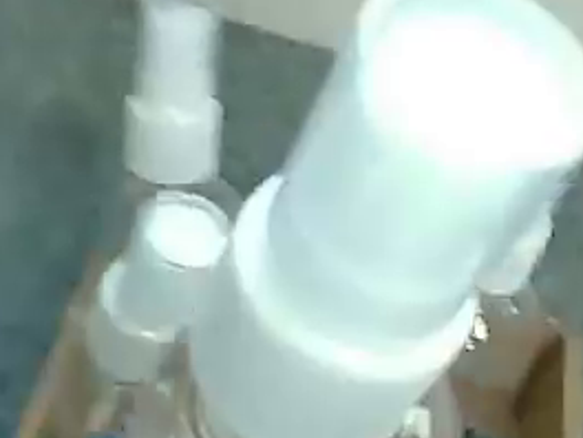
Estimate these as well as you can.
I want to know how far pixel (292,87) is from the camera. 16.9 in
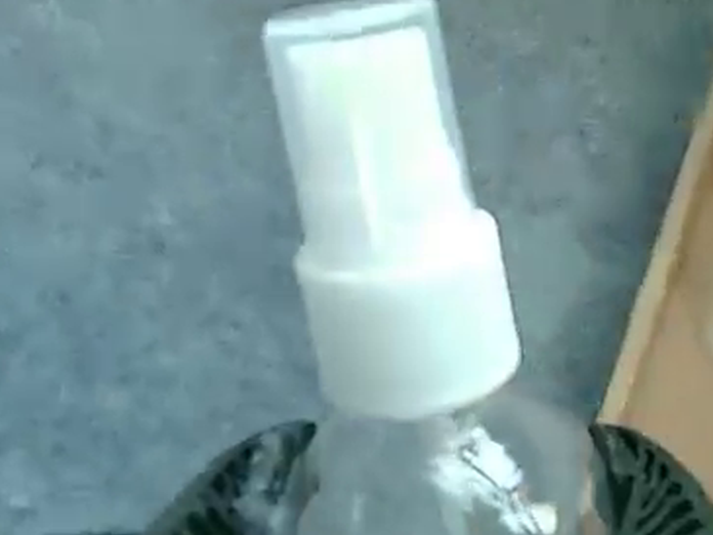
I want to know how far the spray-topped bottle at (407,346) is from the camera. 3.9 in
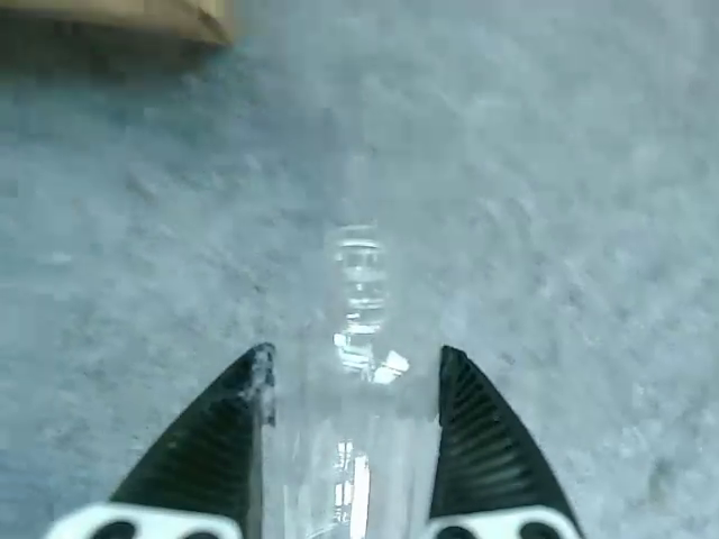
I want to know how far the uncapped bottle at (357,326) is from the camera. 7.4 in
